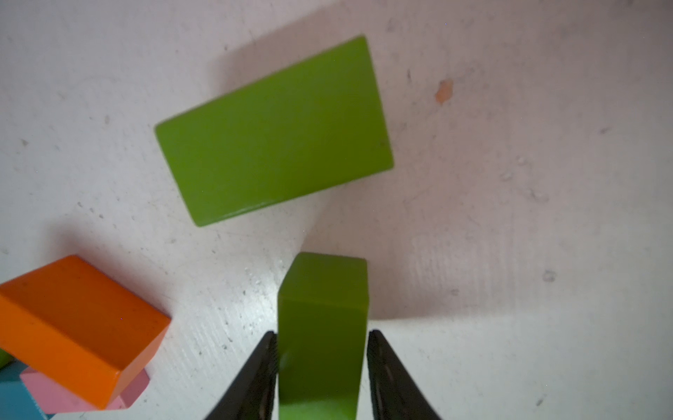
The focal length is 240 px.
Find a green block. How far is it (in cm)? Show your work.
Location: (322, 291)
Opposite edges: (277, 336), (366, 336)
Size in the image = 366 - 277 = 89 px
True size ~ 2.9 cm
Distance = focal length * true size / size in the image = 240 * 2.9 / 89 = 7.8 cm
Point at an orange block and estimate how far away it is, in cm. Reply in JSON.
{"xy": [76, 320], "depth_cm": 10.0}
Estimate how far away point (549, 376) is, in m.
0.103
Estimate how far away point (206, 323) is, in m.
0.121
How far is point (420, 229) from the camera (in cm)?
9.3
